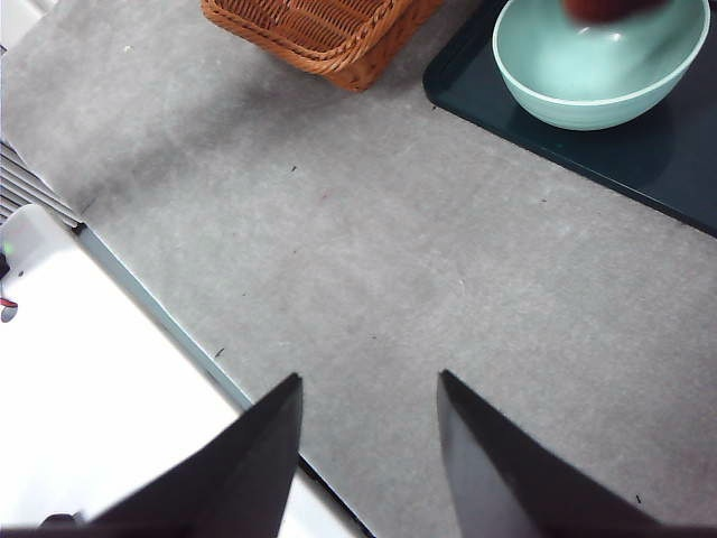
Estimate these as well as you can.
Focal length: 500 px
Which horizontal side of the robot's hand does the teal bowl at [584, 77] occupy in the photo?
Answer:
right
Must the gripper travel right to line up horizontally with the dark tray at [658, 157], which stays where it is?
Answer:
yes
